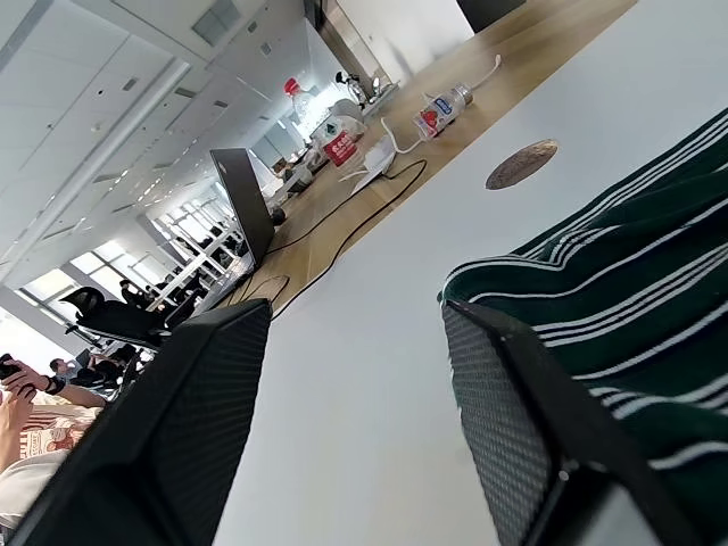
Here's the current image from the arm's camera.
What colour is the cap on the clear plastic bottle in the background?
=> Red
Is it the case that the spot at 315,255 lies farther from the camera than the spot at 638,273? (Y/N)
=> Y
Could you check if the spot at 640,325 is closer to the camera than 10 inches? (Y/N)
=> Y
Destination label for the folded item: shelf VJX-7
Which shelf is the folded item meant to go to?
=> VJX-7
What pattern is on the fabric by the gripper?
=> Stripes
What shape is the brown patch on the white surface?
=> Oval
Taking the spot at 447,323 as the closer one, how much farther is the spot at 685,178? Answer in a sentence.
=> With the spot at 447,323 set to zero depth, the spot at 685,178 sits at 2.2 inches.
